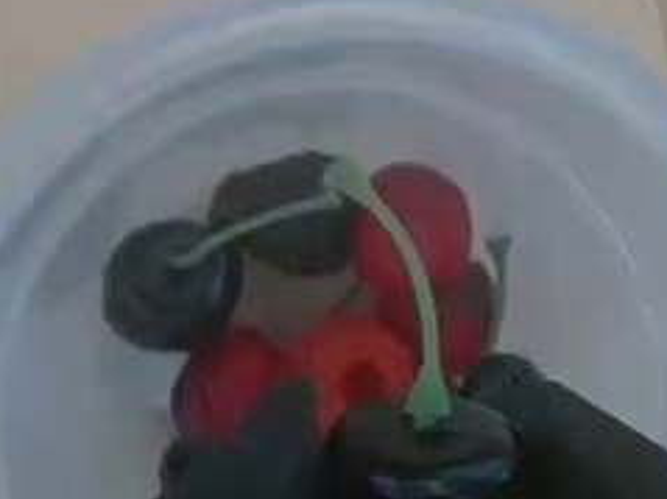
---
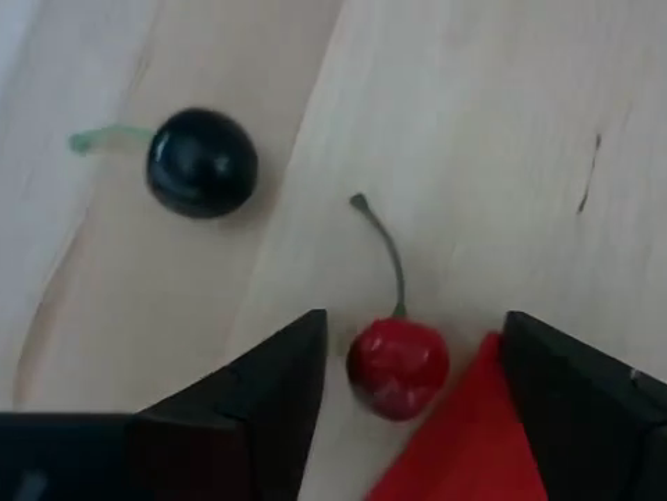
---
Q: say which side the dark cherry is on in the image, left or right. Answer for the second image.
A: left
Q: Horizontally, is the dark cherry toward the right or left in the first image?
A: left
